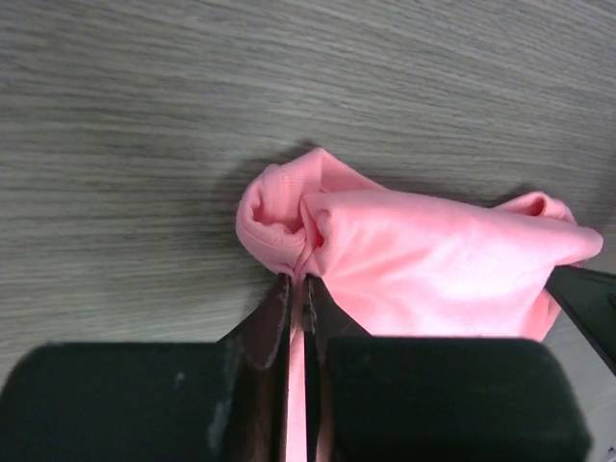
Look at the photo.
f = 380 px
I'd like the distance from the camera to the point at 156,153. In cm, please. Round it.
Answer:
~11 cm
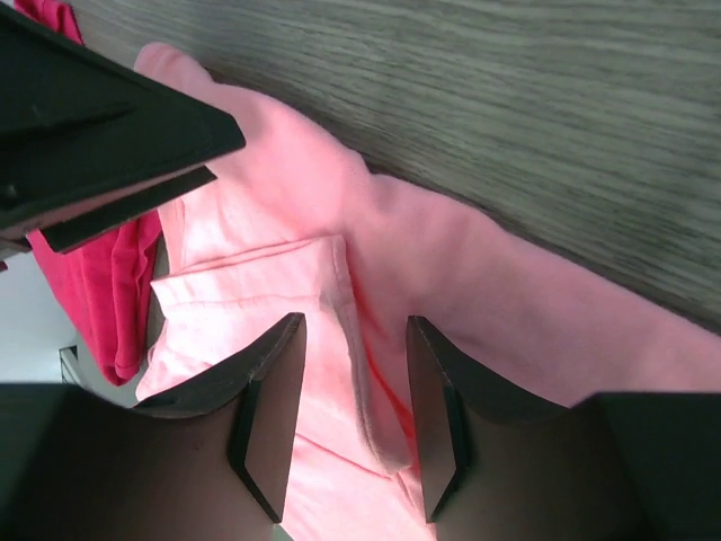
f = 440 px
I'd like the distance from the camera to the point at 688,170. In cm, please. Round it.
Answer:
~9 cm
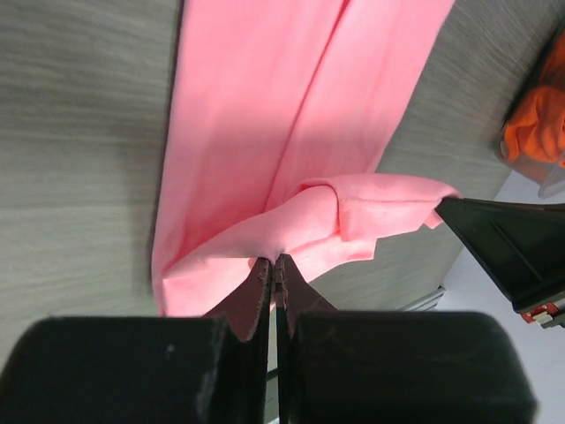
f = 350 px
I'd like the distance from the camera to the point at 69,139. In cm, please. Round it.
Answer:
~15 cm
